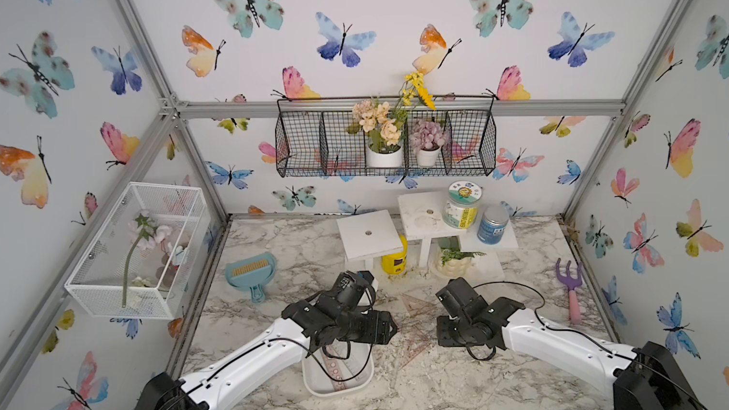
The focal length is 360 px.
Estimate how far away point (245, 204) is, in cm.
124.1
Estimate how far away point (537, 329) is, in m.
0.559
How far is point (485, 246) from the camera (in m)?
0.946
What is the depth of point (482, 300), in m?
0.686
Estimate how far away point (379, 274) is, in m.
1.076
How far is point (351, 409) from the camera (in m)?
0.845
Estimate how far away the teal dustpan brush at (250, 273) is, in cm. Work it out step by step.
Edge pixels: (226, 280), (275, 266)
Actual size ≈ 14.3 cm
Size in pixels = √((275 - 226)² + (280 - 266)²) = 51 px
Depth = focal length · actual size / size in pixels = 360 · 14.3 / 51 = 100.9 cm
